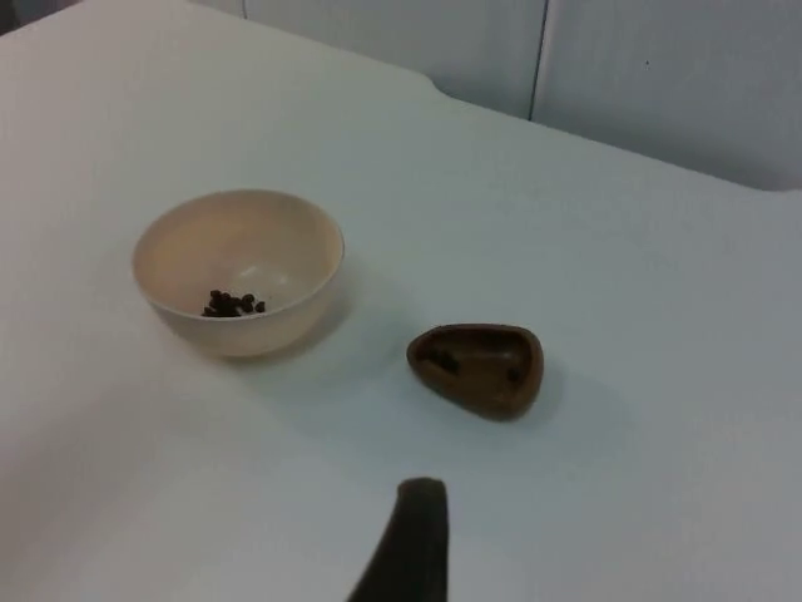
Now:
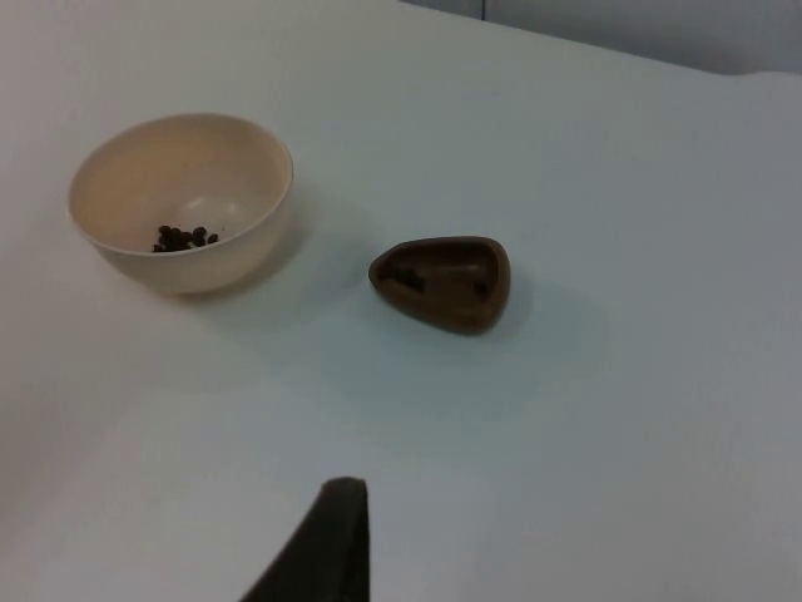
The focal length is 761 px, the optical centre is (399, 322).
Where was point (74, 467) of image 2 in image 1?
[110, 516]
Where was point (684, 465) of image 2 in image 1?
[705, 571]
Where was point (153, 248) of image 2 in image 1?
[204, 311]
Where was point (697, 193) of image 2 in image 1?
[729, 302]
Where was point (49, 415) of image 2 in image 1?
[91, 463]
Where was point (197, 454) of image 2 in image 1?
[228, 515]
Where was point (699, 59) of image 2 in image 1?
[737, 173]
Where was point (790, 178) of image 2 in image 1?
out of view
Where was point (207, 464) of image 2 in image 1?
[236, 525]
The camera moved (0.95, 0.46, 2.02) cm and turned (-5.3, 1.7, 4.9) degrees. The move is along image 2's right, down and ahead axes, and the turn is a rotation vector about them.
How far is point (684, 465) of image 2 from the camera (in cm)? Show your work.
Match in image 1: (705, 571)
Lens distortion: small
Corrected for the turn = (705, 571) rotated by (5.3, -1.7, -4.9) degrees = (689, 468)
Parallax in x = 689 - 684 = 5 px, too small to triangulate
Depth by eye ≈ 43.0 cm
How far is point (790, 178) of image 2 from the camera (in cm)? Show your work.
Match in image 1: out of view, so can't triangulate
Depth by eye ≈ 59.0 cm
